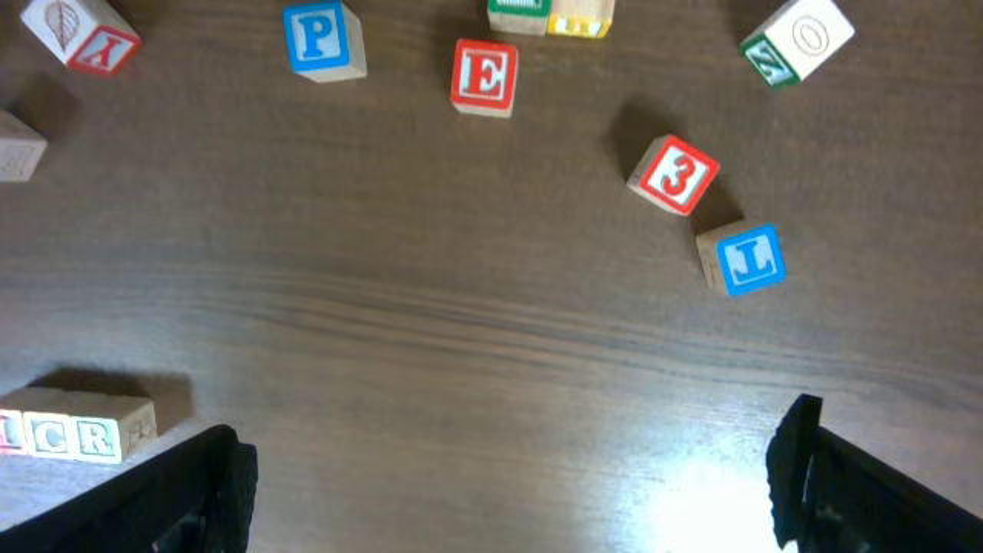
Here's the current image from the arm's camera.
Is the red-printed block at 486,60 over 1.9 centimetres across? (Y/N)

Y.

Locate the cube at 804,33 first; is the red-printed block at 486,60 on its left or right side in the image?

Left.

